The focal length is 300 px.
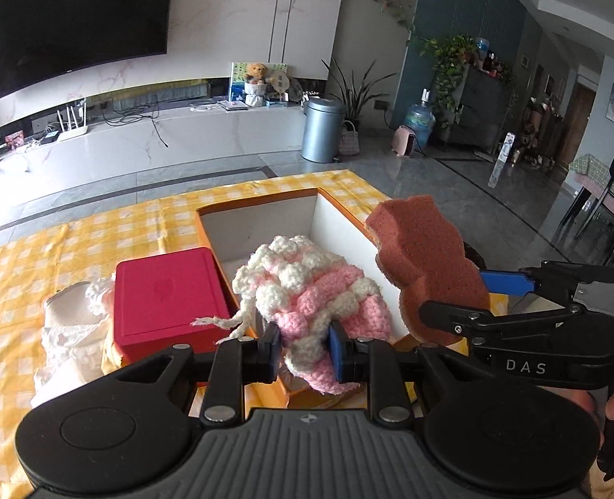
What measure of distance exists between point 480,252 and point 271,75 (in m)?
1.686

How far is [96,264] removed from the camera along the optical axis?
0.414 m

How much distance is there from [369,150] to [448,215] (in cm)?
93.1

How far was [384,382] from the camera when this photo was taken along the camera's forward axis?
0.073 meters

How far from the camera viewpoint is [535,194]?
8.081ft

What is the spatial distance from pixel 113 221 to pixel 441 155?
9.276ft

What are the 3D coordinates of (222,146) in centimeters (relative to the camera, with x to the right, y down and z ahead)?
(-51.6, -63.7, 170.5)

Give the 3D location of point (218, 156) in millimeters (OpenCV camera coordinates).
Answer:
(-550, -578, 1735)

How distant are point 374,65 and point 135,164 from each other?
6.496 feet

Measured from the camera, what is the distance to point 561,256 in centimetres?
155.0

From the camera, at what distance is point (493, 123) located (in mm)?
2896

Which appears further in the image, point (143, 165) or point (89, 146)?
point (143, 165)

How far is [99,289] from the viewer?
0.292 meters

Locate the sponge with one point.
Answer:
[422,261]

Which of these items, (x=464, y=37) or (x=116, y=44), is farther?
(x=464, y=37)

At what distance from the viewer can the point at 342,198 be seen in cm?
69.0

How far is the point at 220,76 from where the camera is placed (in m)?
1.641

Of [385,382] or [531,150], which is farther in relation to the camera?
[531,150]

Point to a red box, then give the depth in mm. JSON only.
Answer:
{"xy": [167, 297], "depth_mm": 257}
